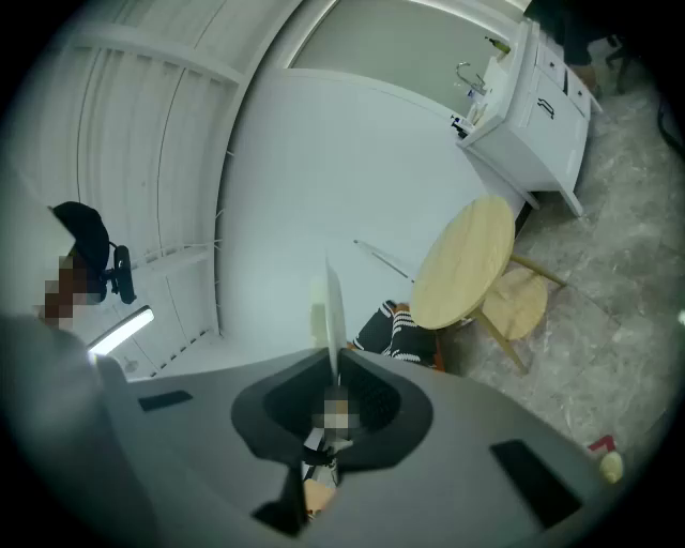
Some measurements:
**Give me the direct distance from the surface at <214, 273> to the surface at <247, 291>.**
67 cm

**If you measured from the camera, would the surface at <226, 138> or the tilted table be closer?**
the tilted table

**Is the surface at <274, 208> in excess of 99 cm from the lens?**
yep

